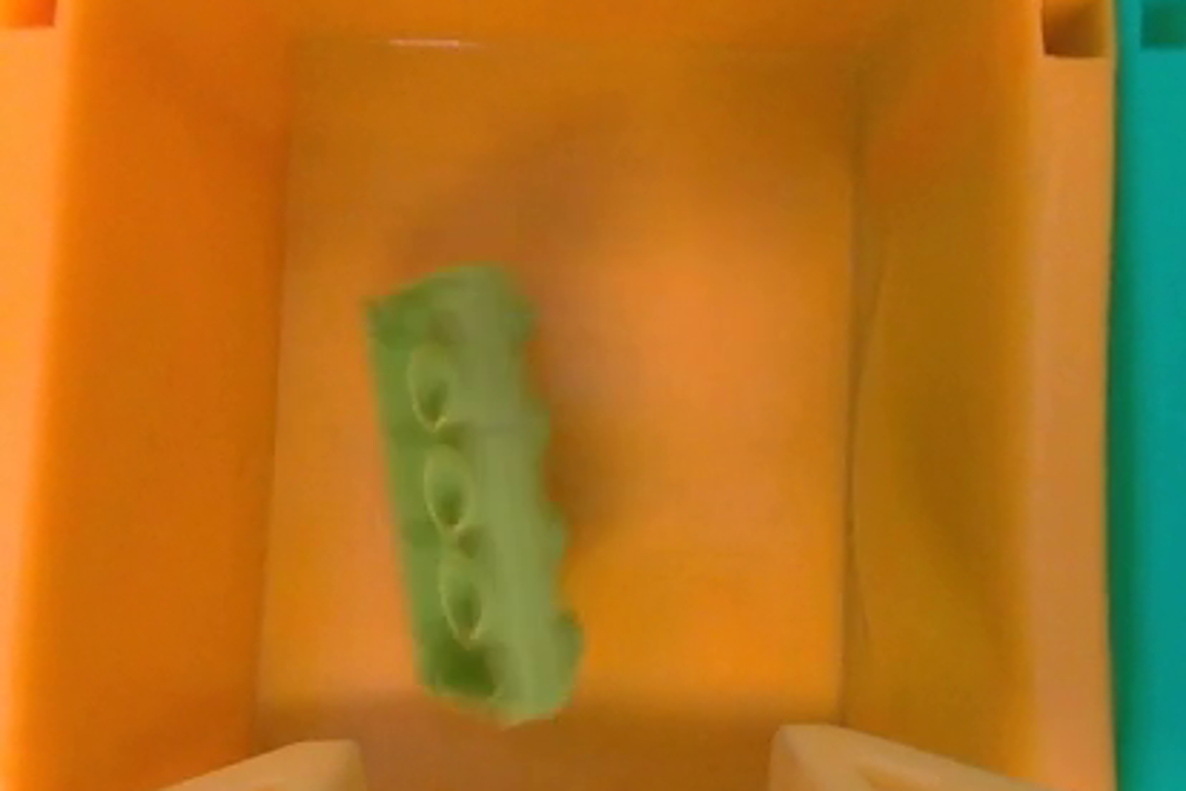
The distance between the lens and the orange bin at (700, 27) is 18 centimeters.
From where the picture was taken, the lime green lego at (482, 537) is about 16 centimeters away.
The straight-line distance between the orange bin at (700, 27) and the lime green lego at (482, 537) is 9 centimeters.
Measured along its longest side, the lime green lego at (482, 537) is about 7 centimeters.
